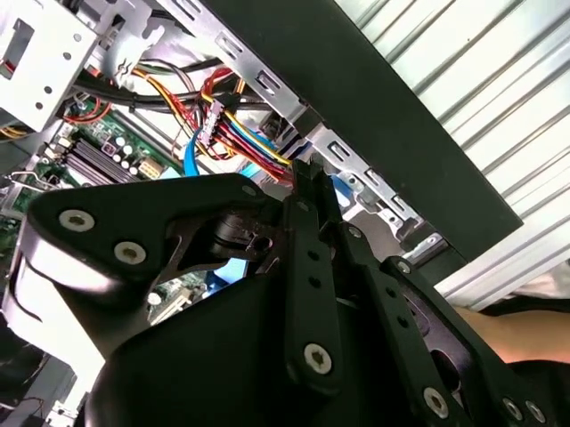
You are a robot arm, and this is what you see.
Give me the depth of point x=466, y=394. 3.5 inches
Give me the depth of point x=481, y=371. 3.4 inches
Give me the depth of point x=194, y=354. 2.5 inches
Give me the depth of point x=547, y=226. 15.6 inches
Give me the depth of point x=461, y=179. 6.9 inches
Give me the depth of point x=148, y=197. 3.4 inches
